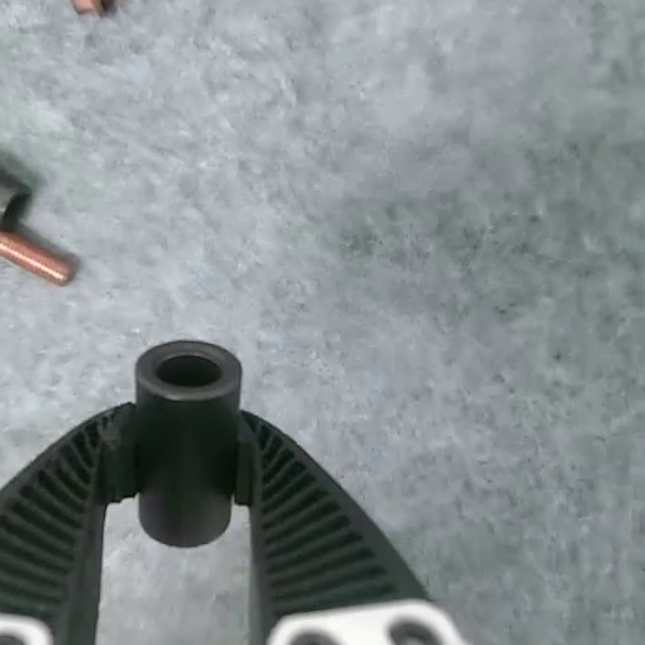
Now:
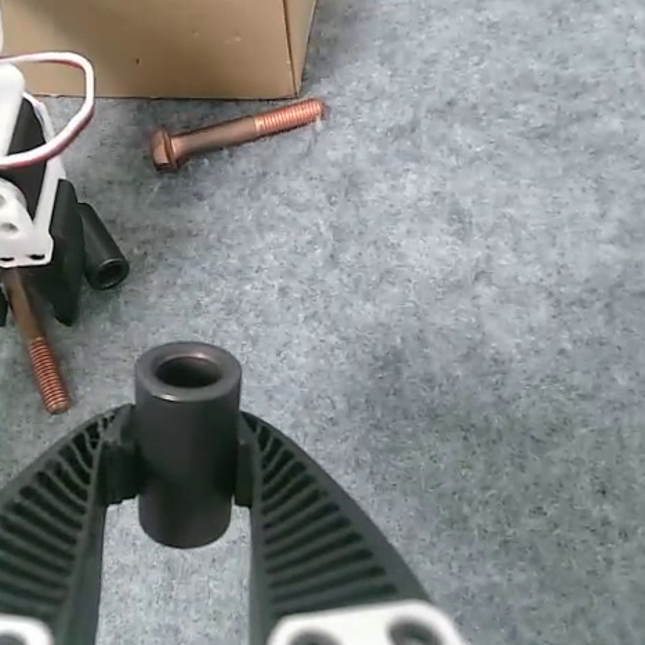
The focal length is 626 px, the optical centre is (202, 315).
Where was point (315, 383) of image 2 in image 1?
[284, 269]
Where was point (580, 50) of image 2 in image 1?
out of view
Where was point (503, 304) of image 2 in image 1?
[480, 169]
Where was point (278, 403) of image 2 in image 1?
[246, 294]
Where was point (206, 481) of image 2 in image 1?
on the gripper
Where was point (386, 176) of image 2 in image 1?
[354, 12]
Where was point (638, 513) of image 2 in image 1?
[590, 376]
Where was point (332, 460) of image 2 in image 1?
[304, 347]
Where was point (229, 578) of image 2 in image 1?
hidden
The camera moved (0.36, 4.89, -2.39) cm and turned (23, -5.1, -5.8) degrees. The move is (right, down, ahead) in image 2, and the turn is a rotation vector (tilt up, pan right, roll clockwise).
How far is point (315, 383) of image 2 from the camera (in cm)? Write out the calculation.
Same point in image 1: (284, 269)
Lens distortion: small
With the camera's turn undone = (284, 269) rotated by (-23, 5.1, 5.8) degrees = (340, 542)
Disparity in y = 542 - 383 = 159 px
Pixels from centre = 542 - 315 = 227 px
Depth = (focal length × move down - pixels from centre × move ahead) / disparity = (626 × 4.89 - 227 × (-2.39)) / 159 = (3061.14 - (-542.53)) / 159 = 3603.67 / 159 = 22.7 cm
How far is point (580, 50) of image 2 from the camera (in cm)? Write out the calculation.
Same point in image 1: out of view, so can't triangulate
Depth ≈ 25.6 cm
